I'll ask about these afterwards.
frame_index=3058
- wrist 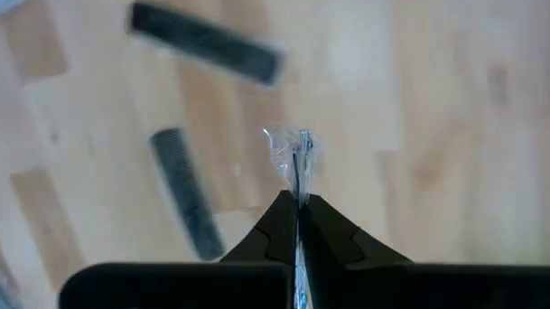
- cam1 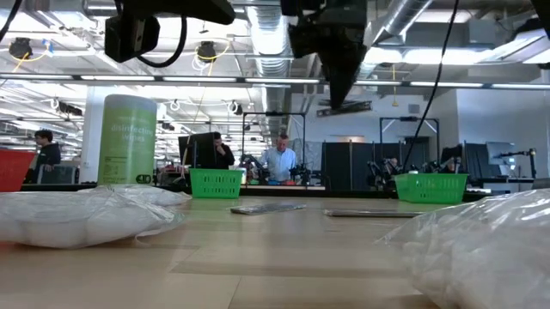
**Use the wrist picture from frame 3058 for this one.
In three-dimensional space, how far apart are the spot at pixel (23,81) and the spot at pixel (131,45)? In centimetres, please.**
From the spot at pixel (23,81) to the spot at pixel (131,45) it is 10.0 cm.

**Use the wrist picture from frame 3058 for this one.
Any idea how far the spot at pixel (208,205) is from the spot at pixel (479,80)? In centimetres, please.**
The vector from the spot at pixel (208,205) to the spot at pixel (479,80) has a length of 25.0 cm.

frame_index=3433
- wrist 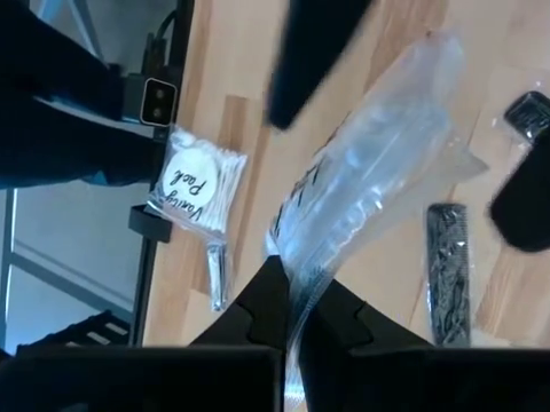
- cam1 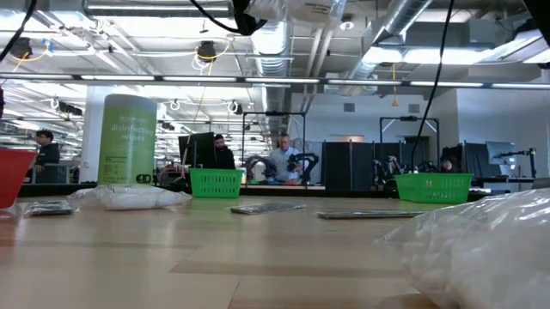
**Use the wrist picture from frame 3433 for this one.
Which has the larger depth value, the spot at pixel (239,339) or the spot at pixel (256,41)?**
Seen from the camera, of the spot at pixel (239,339) and the spot at pixel (256,41) the further one is the spot at pixel (256,41).

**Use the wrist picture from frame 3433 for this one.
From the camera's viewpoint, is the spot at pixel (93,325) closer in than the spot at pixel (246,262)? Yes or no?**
No.

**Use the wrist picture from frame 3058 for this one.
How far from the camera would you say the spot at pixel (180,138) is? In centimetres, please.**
The depth of the spot at pixel (180,138) is 25.1 cm.

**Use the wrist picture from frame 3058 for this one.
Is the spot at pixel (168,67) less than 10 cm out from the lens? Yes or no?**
No.

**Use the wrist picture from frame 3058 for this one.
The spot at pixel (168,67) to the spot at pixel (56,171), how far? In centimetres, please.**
The direct distance between the spot at pixel (168,67) and the spot at pixel (56,171) works out to 14.2 cm.

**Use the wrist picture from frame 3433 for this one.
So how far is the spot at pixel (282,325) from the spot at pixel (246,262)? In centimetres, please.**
The distance from the spot at pixel (282,325) to the spot at pixel (246,262) is 31.6 cm.

